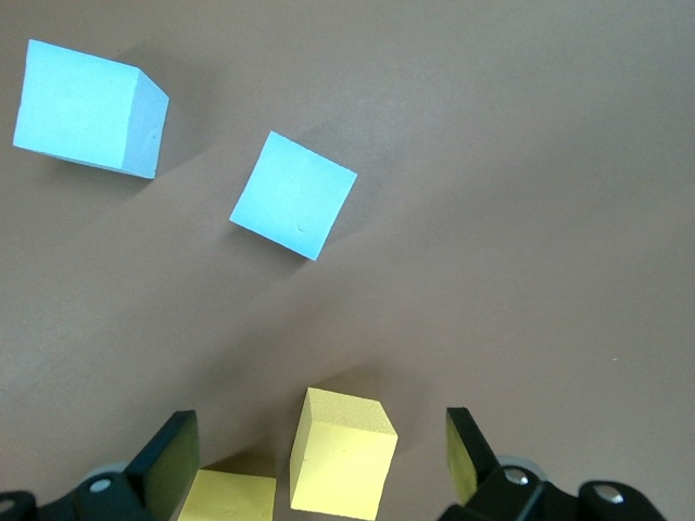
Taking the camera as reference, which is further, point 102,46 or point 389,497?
point 389,497

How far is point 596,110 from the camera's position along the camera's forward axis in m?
0.338

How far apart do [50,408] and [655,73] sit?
544 millimetres

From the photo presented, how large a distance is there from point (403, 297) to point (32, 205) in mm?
280

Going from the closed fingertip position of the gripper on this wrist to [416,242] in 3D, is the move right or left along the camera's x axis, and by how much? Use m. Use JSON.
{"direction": "right", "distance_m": 0.063}

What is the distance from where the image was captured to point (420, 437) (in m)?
0.349

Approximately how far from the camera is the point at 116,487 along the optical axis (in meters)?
0.102

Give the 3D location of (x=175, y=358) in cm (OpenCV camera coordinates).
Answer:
(-13.3, 7.4, 31.9)

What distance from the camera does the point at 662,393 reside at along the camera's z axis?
373mm

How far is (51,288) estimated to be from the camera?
0.303 m

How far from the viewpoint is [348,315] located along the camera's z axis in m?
0.331

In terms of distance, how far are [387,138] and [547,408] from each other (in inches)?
10.49

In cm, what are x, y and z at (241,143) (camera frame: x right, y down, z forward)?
(-8.0, -8.7, 30.9)

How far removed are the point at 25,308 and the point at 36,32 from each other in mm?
194

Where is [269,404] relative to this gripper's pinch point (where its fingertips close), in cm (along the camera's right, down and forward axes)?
(-5.2, 5.2, 16.7)

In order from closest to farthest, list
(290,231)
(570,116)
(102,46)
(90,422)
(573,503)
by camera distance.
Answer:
(573,503), (290,231), (102,46), (90,422), (570,116)

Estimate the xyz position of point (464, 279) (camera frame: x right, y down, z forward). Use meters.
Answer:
(0.092, 0.014, 0.340)

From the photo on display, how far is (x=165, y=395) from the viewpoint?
320mm

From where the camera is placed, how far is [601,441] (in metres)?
0.370

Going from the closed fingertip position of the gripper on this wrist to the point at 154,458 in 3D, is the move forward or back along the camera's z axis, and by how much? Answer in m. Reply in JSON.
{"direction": "back", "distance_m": 0.048}

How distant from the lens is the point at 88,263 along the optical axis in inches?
11.99

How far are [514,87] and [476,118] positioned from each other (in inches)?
1.57

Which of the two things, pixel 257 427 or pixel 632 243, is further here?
pixel 632 243

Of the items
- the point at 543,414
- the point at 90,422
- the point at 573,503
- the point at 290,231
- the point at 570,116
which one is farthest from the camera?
the point at 543,414

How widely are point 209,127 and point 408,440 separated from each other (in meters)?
0.293

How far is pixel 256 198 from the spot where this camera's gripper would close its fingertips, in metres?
0.145
